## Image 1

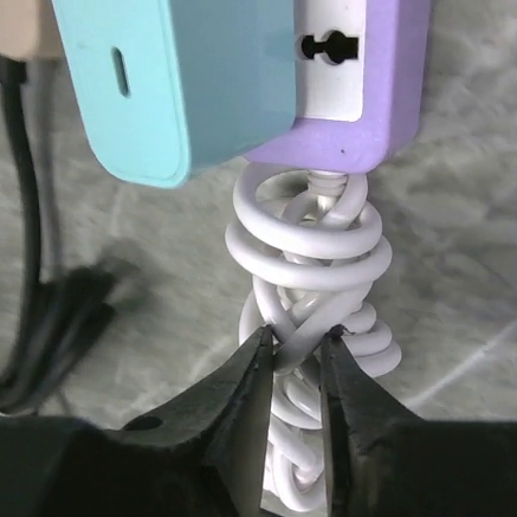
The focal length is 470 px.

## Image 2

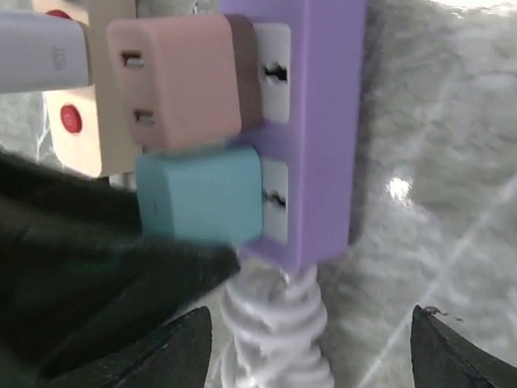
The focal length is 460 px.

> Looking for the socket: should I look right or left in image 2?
left
